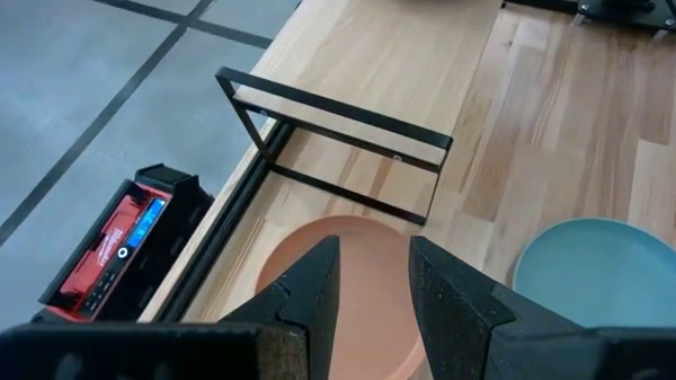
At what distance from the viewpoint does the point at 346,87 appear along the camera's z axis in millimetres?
329

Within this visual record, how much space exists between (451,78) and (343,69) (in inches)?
3.88

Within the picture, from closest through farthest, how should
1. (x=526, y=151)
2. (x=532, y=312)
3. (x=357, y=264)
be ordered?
(x=532, y=312), (x=357, y=264), (x=526, y=151)

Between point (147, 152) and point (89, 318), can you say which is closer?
point (89, 318)

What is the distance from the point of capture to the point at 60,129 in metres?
1.71

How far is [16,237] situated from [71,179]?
11.46 inches

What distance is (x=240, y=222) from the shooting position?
0.44 metres

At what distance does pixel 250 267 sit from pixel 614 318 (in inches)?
14.90

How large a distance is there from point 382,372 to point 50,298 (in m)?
0.87

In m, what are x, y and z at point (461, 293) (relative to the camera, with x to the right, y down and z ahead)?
(0.024, 0.020, 0.069)

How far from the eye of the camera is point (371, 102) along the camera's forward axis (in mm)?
319

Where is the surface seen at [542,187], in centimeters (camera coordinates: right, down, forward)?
(24.1, -0.3, 42.3)

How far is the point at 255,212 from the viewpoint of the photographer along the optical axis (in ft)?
1.47

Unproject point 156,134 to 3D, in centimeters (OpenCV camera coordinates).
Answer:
(-80.7, -24.5, 162.6)

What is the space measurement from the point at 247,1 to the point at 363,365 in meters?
2.11

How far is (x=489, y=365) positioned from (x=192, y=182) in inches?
43.19

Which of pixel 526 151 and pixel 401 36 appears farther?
pixel 526 151

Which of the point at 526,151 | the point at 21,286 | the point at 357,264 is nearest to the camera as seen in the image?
the point at 357,264

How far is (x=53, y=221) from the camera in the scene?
1480 mm

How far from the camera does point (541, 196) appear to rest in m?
0.42

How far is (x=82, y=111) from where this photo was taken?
5.736ft

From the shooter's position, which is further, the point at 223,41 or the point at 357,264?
the point at 223,41

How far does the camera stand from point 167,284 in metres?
0.40
